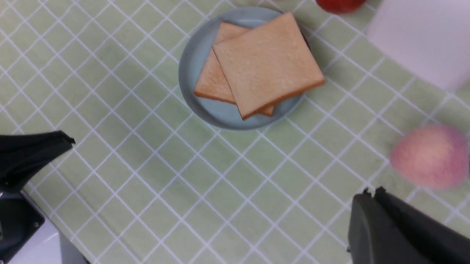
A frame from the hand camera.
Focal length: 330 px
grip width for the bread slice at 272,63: 11.3 cm
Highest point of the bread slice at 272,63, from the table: 3.9 cm
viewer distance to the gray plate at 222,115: 46.9 cm
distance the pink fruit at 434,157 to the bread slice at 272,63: 21.8 cm
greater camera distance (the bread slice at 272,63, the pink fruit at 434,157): the bread slice
